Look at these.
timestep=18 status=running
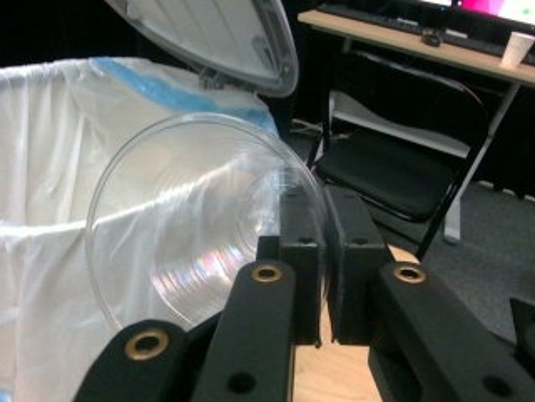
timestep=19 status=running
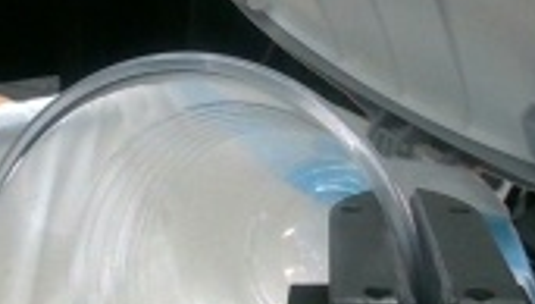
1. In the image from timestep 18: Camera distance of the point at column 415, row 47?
About 124.5 centimetres.
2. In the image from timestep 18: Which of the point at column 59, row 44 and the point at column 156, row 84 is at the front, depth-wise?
I'd say the point at column 156, row 84.
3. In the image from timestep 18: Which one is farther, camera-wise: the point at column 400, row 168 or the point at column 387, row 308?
The point at column 400, row 168 lies farther out.
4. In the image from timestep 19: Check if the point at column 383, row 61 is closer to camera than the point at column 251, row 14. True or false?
True
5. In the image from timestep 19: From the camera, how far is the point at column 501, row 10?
The point at column 501, row 10 sits about 16.7 centimetres away.
